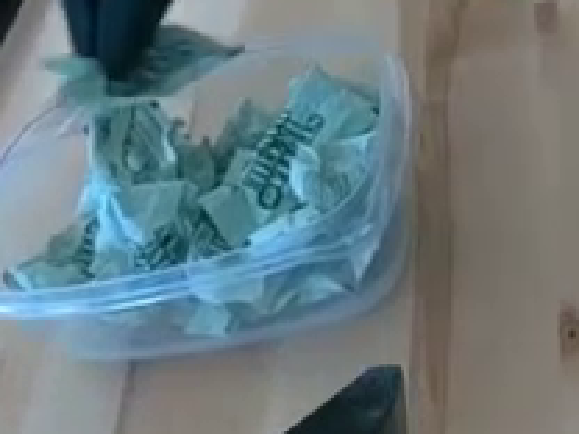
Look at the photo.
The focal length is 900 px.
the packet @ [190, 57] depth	27.0 centimetres
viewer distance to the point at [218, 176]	30.1 centimetres
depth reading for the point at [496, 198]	28.5 centimetres
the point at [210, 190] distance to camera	29.2 centimetres
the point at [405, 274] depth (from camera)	28.1 centimetres
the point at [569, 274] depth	25.4 centimetres
